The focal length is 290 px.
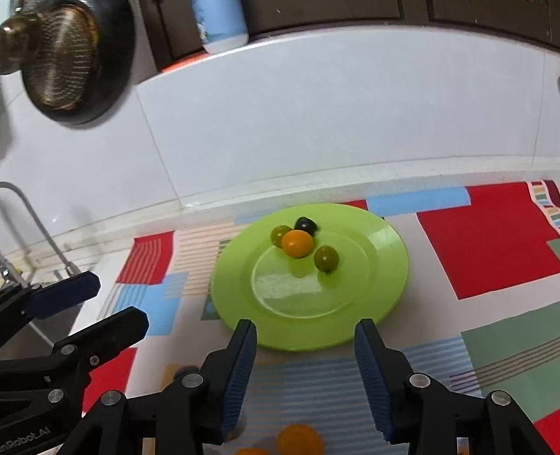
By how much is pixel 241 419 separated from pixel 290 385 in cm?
5.3

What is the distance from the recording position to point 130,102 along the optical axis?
32.8 centimetres

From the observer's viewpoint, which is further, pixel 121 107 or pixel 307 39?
pixel 121 107

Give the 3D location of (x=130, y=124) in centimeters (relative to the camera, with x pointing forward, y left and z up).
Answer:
(34.8, 21.4, 14.9)

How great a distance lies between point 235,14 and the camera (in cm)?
27.7

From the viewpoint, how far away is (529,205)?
12.22 inches

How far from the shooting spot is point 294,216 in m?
0.384

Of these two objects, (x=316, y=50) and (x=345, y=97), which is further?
(x=345, y=97)

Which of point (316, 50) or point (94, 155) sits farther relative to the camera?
point (94, 155)

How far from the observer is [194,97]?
1.081ft

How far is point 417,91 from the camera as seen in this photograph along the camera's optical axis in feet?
1.000

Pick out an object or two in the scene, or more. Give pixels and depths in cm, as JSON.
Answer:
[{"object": "green plate", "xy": [375, 302], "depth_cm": 25.1}, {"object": "green tomato", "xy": [325, 259], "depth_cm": 29.6}]

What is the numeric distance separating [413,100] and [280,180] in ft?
0.697

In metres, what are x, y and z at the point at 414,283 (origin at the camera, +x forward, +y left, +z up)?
(0.272, -0.141, -0.058)

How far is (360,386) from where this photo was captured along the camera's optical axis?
0.664 ft

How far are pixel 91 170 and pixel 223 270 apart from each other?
293 millimetres

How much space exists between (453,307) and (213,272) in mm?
267

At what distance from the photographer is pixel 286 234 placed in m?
0.333
